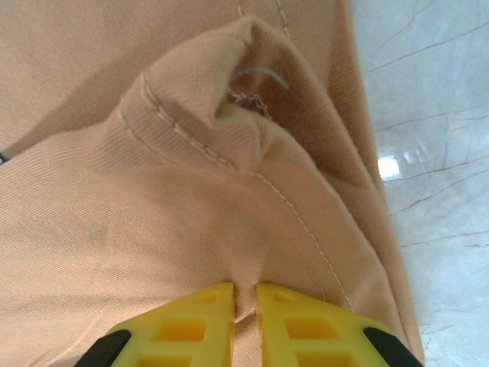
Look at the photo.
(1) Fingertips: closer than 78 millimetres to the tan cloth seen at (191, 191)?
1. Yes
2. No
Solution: 1
